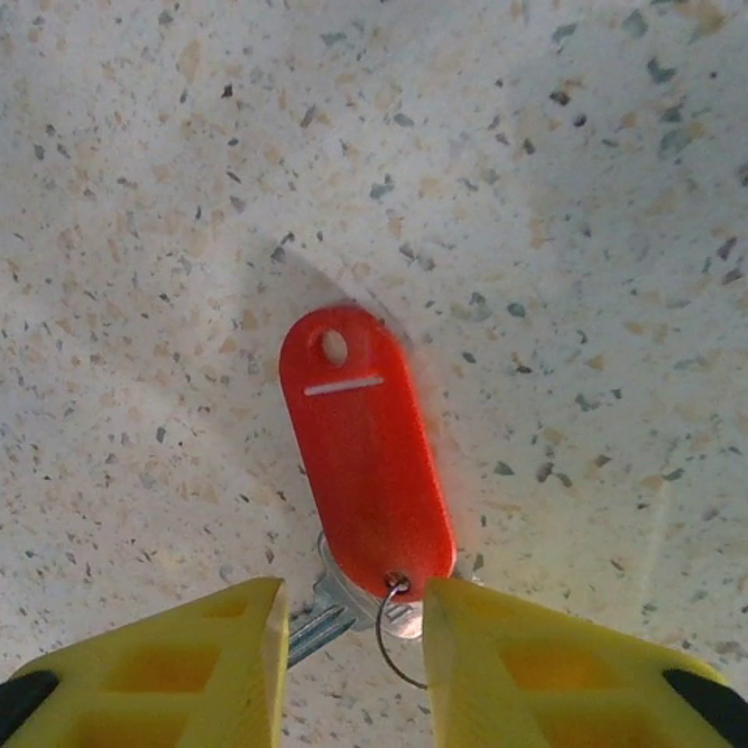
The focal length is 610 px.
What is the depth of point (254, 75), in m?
0.09
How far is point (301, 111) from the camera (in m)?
0.08
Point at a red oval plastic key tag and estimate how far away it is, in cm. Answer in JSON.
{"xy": [345, 373], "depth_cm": 9.2}
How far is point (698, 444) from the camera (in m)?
0.08
